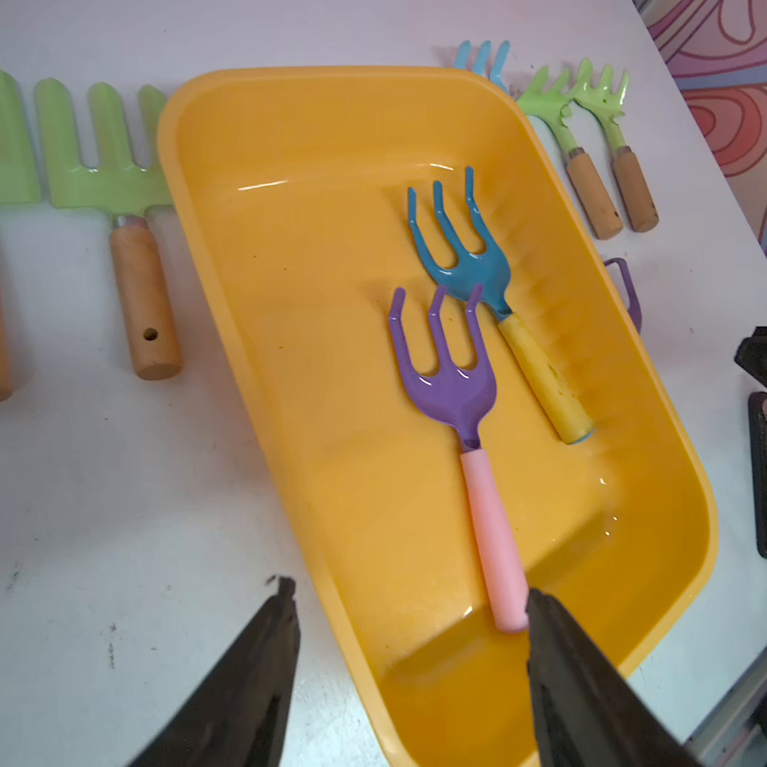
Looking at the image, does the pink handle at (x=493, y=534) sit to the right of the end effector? yep
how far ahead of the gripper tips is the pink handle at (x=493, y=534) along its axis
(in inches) 5.4 inches.
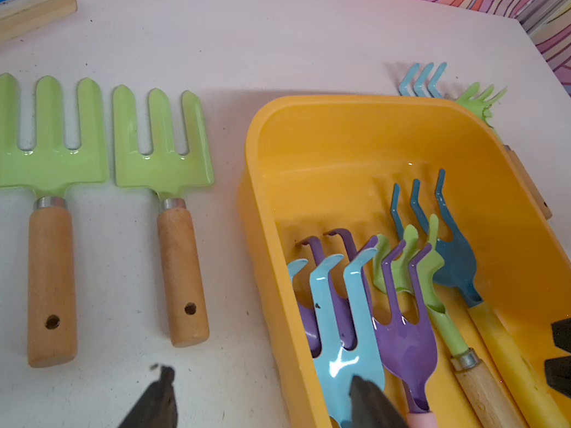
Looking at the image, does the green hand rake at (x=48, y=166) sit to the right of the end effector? nope
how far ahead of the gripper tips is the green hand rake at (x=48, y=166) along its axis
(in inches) 6.1 inches.
